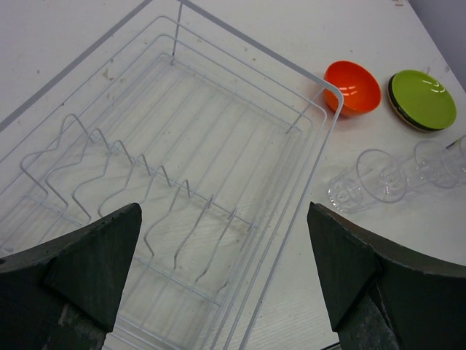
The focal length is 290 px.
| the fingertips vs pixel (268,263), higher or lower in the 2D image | Higher. |
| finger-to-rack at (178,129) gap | 32.5 cm. |
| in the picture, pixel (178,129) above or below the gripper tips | Above. |
